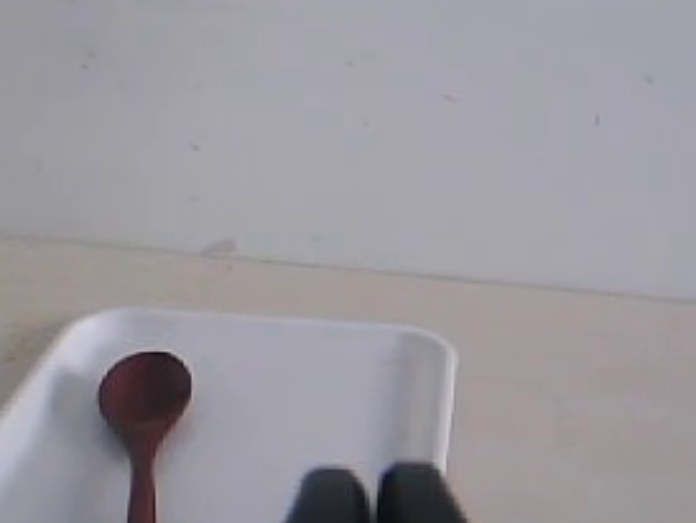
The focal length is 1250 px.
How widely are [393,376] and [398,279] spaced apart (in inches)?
4.34

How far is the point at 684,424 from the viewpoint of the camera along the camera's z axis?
0.57 metres

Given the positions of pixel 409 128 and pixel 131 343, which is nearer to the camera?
pixel 131 343

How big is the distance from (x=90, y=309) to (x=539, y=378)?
0.24 m

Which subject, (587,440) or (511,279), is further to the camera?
(511,279)

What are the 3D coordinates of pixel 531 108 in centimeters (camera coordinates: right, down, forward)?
(9.6, -8.0, 65.3)

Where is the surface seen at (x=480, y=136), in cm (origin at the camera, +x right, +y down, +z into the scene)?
(7.1, -6.7, 66.6)

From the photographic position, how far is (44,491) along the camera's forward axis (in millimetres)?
520

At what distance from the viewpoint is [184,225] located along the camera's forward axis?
0.73 metres

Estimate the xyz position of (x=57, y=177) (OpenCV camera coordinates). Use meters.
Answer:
(-0.169, -0.049, 0.734)

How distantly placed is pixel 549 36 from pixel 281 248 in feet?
0.65

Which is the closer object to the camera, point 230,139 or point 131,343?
point 131,343

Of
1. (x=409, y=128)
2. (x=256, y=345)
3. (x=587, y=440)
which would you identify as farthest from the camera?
(x=409, y=128)

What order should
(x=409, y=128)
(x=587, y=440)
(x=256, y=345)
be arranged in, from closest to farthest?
1. (x=587, y=440)
2. (x=256, y=345)
3. (x=409, y=128)

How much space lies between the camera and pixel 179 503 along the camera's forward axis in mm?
514

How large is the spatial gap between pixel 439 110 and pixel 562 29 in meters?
0.08

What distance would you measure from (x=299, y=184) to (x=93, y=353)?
15.5 cm

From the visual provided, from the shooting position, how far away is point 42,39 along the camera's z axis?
693 millimetres

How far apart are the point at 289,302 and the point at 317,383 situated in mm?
91

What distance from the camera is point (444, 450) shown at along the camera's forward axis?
534 mm

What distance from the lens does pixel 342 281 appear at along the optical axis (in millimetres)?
704

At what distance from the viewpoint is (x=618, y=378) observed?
610 millimetres

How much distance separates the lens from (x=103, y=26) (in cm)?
68.1
